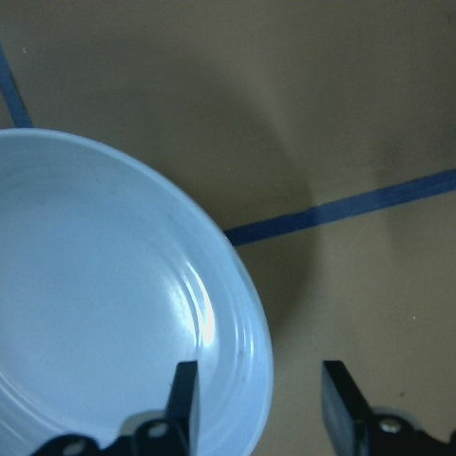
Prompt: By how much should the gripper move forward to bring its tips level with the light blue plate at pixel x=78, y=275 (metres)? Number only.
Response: 0.076

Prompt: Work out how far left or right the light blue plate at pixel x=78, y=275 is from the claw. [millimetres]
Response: left: 91

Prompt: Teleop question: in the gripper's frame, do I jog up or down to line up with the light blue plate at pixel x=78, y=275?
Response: up

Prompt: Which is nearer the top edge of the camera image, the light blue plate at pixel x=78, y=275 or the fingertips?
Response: the light blue plate at pixel x=78, y=275

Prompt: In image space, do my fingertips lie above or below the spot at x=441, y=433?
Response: above

